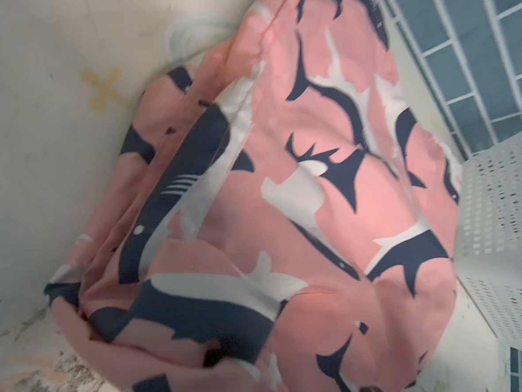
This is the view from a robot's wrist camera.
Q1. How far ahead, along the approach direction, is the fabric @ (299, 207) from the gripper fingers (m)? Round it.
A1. Around 0.12 m to go.

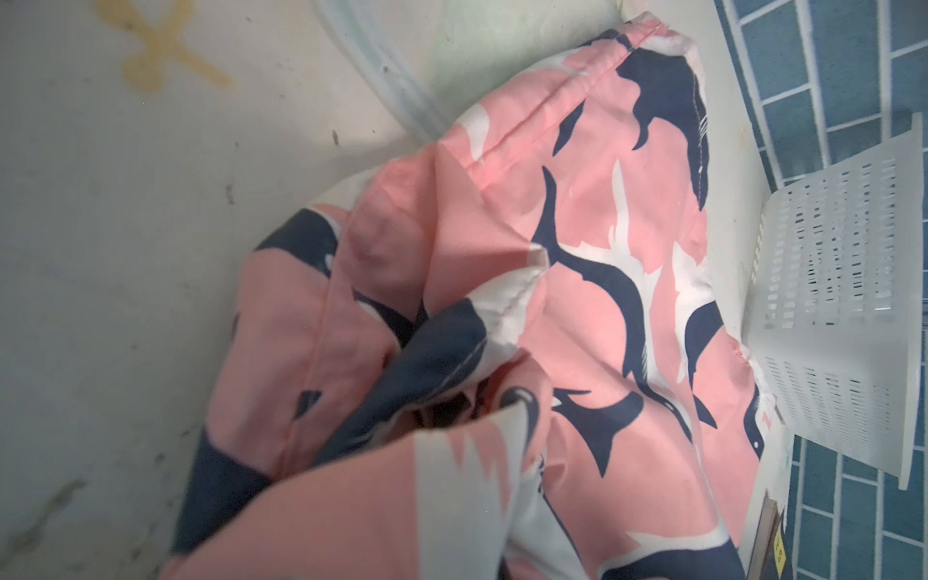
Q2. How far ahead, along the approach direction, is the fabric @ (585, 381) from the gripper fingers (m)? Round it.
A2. Around 0.05 m to go.

